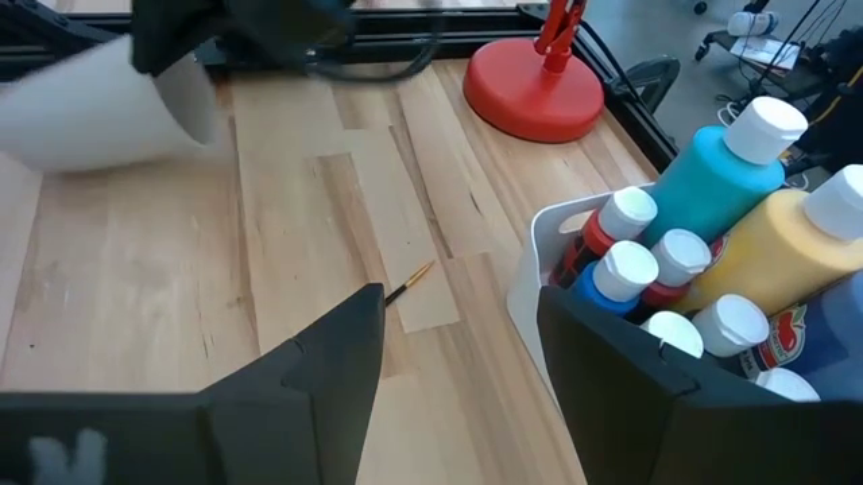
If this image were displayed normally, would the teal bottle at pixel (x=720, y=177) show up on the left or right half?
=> right
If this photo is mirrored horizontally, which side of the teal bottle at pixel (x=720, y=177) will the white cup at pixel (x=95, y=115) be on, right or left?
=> right
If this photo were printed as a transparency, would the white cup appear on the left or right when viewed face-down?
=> right
